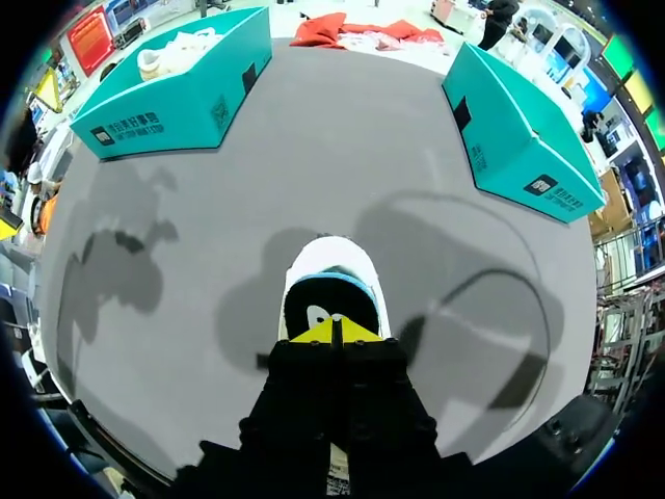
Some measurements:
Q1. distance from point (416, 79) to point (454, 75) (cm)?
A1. Around 9.1 cm, point to point.

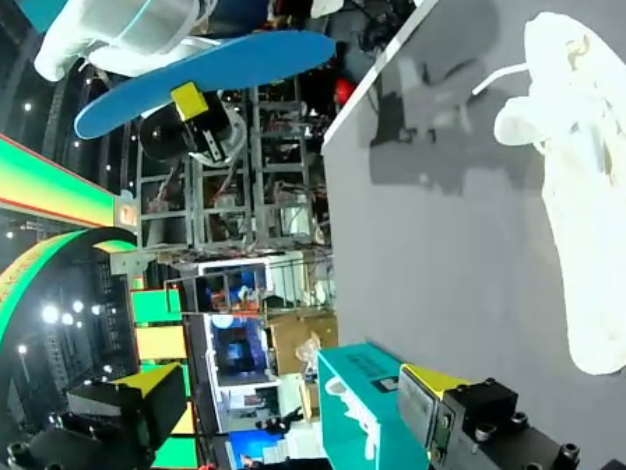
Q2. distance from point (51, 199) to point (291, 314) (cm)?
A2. Around 448.5 cm, point to point.

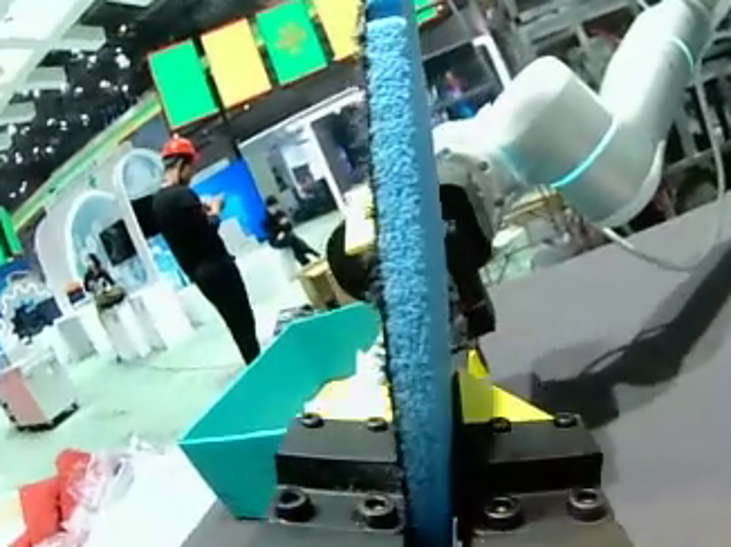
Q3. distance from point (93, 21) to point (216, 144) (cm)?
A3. Around 293.6 cm, point to point.

